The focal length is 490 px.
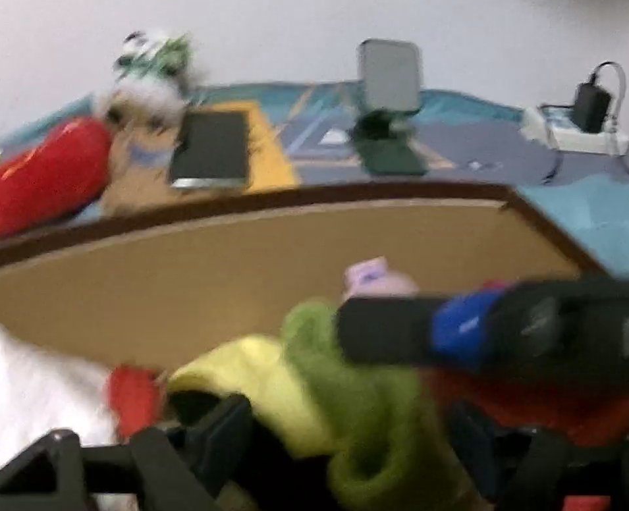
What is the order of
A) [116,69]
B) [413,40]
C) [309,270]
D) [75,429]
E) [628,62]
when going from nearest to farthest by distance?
[75,429], [309,270], [116,69], [413,40], [628,62]

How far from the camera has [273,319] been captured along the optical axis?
0.270 m

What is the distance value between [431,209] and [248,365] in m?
0.131

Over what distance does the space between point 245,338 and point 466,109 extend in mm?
504

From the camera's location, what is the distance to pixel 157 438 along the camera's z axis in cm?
9.2

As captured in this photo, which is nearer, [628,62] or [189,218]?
[189,218]

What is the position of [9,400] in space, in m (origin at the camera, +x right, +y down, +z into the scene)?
(-0.106, 0.048, 0.140)

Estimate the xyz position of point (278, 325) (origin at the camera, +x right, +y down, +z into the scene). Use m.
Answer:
(-0.020, 0.039, 0.273)

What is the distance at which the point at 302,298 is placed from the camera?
0.270 meters

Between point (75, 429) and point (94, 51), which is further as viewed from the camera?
point (94, 51)

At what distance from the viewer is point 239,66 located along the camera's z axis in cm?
54.5

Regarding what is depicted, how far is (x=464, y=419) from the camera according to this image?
4.45 inches

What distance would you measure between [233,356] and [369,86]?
0.339 metres

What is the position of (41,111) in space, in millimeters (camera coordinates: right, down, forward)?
(-331, -176, 507)

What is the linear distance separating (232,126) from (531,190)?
329 millimetres

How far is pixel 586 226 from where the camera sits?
1.444 feet

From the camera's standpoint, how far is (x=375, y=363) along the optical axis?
0.401 feet

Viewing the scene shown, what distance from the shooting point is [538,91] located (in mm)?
640

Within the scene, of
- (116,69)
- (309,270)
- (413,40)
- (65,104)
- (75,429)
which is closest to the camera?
(75,429)

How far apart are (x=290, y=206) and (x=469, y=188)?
105 mm

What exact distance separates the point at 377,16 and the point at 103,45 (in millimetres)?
321

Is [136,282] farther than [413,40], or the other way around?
[413,40]

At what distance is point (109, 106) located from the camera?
470 mm
